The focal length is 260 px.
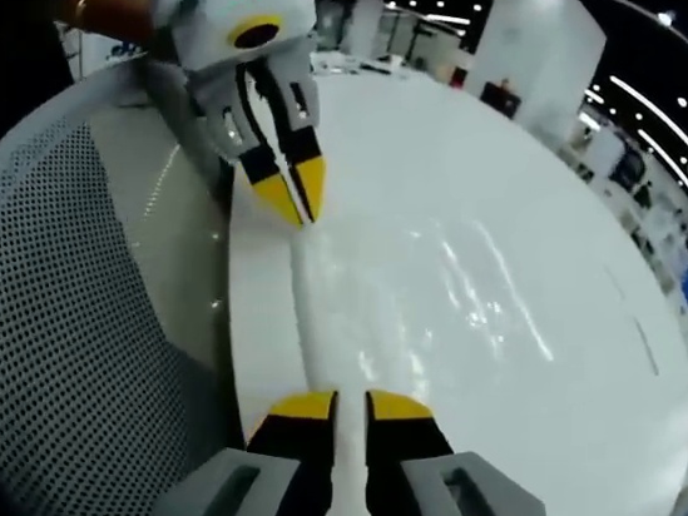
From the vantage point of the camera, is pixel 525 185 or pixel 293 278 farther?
pixel 525 185

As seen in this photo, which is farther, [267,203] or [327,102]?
[327,102]

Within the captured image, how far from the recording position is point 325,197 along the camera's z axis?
0.800 ft

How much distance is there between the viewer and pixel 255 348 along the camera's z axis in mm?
141

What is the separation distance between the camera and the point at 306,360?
0.142m

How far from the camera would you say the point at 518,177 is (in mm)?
399

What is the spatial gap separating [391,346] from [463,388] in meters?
0.056

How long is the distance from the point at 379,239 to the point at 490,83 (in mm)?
2300

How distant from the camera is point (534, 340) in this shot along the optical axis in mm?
180

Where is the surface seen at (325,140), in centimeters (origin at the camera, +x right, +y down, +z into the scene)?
(-2.5, -15.4, 32.4)

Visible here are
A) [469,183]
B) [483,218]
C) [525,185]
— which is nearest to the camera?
[483,218]

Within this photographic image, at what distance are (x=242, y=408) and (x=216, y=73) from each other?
0.197m

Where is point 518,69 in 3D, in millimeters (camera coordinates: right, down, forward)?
(1428, -1562, 1404)

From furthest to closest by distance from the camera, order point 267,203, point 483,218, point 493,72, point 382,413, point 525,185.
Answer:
point 493,72
point 525,185
point 483,218
point 267,203
point 382,413

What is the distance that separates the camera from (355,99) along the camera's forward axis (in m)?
0.483

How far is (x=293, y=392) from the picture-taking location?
131 millimetres

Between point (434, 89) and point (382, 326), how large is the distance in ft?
3.283

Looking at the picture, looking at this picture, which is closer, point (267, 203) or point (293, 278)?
point (293, 278)

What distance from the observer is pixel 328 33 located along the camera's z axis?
3217 mm

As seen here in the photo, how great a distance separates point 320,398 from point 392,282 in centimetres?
11.0

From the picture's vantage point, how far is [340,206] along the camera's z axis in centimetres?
23.8

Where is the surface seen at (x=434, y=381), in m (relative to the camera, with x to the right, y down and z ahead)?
(0.054, 0.075, 0.142)

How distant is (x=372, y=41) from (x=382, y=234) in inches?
195.01
